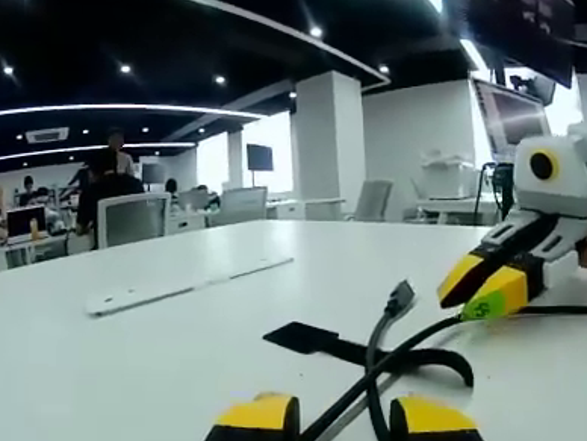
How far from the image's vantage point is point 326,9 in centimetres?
280.2

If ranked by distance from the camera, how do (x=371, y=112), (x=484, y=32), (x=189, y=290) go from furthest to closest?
(x=371, y=112), (x=484, y=32), (x=189, y=290)

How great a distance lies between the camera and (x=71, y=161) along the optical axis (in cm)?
570.7

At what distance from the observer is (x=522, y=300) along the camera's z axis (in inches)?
6.26

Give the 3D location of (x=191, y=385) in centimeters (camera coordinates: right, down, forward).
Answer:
(-6.0, 9.0, 15.5)

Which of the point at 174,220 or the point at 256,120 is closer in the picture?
the point at 174,220

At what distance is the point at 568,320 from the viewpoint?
0.161m

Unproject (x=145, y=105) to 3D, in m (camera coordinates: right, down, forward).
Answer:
(-2.386, -1.835, 4.492)

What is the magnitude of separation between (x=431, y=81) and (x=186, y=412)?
509.6 centimetres

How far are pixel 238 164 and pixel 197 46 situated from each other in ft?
9.565

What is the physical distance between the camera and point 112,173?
170.1 cm

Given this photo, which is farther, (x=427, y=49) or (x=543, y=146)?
(x=427, y=49)

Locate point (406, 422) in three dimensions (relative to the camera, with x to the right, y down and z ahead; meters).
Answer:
(0.033, 0.063, 0.081)

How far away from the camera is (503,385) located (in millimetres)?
118

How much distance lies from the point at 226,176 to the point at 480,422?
624.1 cm

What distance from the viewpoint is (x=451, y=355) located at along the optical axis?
138 millimetres

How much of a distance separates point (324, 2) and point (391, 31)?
951mm

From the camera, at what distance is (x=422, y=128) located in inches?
171.27

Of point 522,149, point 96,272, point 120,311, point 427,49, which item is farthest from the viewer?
point 427,49

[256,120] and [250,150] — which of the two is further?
[256,120]

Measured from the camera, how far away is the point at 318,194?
438.2 centimetres

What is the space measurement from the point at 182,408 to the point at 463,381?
0.472 feet

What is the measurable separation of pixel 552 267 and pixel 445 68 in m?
4.848
